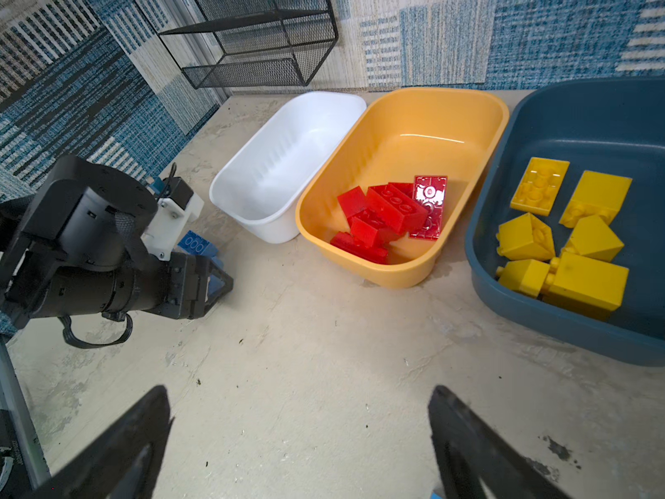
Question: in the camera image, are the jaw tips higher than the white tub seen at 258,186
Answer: No.

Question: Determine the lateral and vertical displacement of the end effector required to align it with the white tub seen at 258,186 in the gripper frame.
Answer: 6.5 cm to the left / 4.3 cm down.

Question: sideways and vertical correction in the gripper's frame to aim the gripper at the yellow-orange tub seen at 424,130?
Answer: 17.8 cm to the right / 4.6 cm up.

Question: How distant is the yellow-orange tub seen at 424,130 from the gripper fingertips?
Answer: Roughly 39.6 cm.

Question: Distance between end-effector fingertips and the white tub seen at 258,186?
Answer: Roughly 42.0 cm.

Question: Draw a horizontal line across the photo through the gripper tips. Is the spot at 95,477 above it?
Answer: No.

